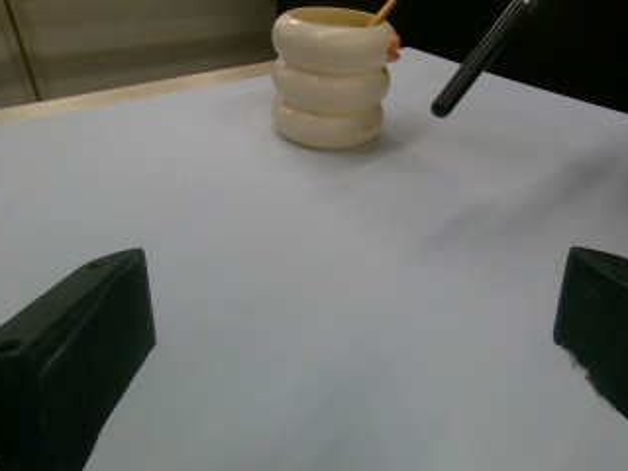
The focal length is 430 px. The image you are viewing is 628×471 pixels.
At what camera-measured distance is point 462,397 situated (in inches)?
7.50

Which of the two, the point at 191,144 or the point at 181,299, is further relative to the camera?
the point at 191,144

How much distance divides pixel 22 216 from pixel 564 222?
0.371 m

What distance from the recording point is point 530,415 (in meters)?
0.186

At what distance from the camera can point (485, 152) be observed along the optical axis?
393 millimetres

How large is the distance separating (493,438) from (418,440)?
32 mm

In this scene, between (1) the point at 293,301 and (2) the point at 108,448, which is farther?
(1) the point at 293,301

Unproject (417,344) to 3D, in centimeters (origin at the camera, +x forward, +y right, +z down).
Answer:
(21.2, 5.1, 5.4)

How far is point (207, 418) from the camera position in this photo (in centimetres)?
17.4

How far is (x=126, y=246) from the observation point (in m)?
0.254

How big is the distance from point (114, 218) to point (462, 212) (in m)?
0.239

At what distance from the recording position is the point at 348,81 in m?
0.336

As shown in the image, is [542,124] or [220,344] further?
[542,124]

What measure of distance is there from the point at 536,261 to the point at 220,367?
0.671 feet

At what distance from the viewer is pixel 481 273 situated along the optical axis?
0.846ft

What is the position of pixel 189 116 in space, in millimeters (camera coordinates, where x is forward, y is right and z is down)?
(408, -120, -114)

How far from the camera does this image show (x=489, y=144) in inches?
16.02

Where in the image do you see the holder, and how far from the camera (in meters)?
(332, 81), 0.334 meters
